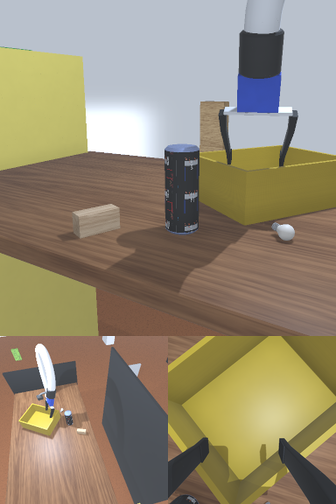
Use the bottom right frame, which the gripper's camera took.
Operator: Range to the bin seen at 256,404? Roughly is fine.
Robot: It's about 25 cm away.
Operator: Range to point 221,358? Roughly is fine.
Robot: It's about 22 cm away.
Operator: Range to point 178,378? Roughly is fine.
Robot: It's about 19 cm away.
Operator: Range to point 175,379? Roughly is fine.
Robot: It's about 18 cm away.
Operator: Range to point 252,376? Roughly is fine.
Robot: It's about 26 cm away.
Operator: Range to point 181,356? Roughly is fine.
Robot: It's about 17 cm away.
